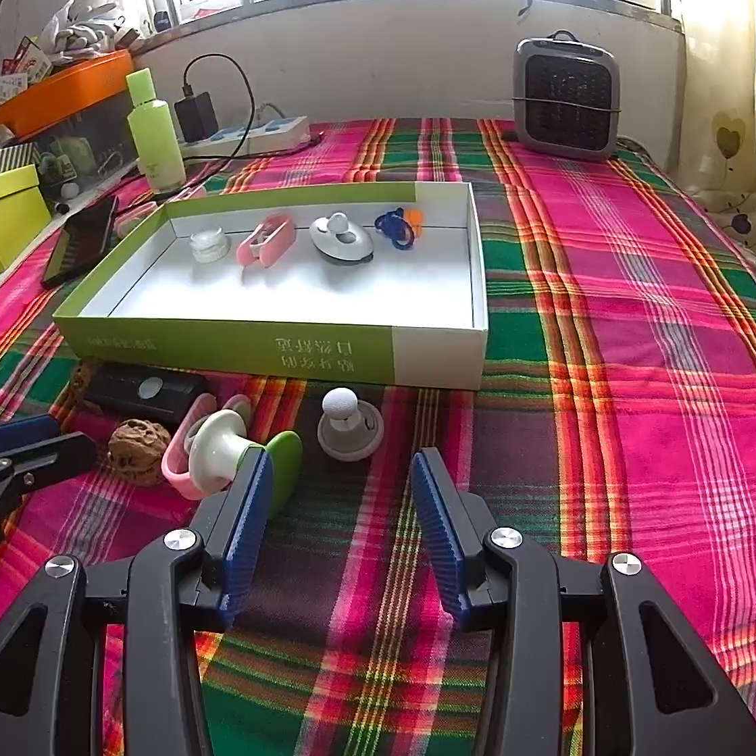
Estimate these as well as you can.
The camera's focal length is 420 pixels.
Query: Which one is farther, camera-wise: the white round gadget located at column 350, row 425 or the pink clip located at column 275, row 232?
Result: The pink clip.
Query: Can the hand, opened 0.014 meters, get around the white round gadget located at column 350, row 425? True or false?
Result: False.
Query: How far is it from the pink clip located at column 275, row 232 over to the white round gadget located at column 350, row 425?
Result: 165 millimeters.
